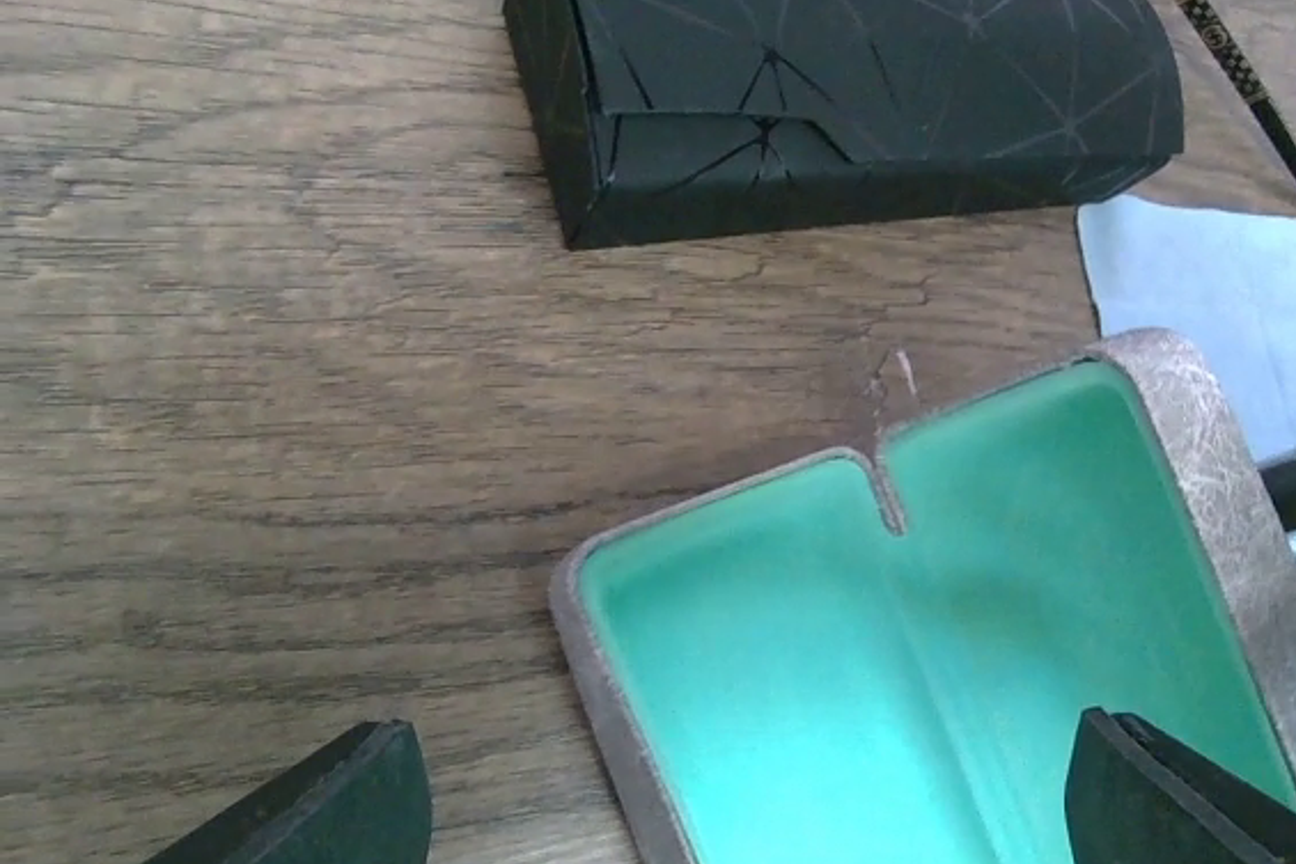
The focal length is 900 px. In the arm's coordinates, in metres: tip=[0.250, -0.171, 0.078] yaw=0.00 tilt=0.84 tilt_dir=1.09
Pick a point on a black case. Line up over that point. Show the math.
Black case: pixel (725, 79)
Going straight down, the gripper lands at: (566, 747)
Error right in the picture ≈ 0.013 m
Error up in the picture ≈ 0.114 m
Picture right, in the arm's axes = (cos(yaw), sin(yaw)) = (cos(0.00), sin(0.00)) = (1.000, 0.000)
Picture up, in the arm's axes = (-sin(yaw), cos(yaw)) = (0.000, 1.000)
Move = error right * picture right + error up * picture up = 0.013 * (1.000, 0.000) + 0.114 * (0.000, 1.000) = (0.013, 0.114) m
New position = tip + move = (0.250, -0.171) + (0.013, 0.114) = (0.263, -0.057) m
Length of the move = sqrt(0.013^2 + 0.114^2) = 0.115 m
Lined up before the move (within 0.02 m)? 0.115 >= 0.02, so no
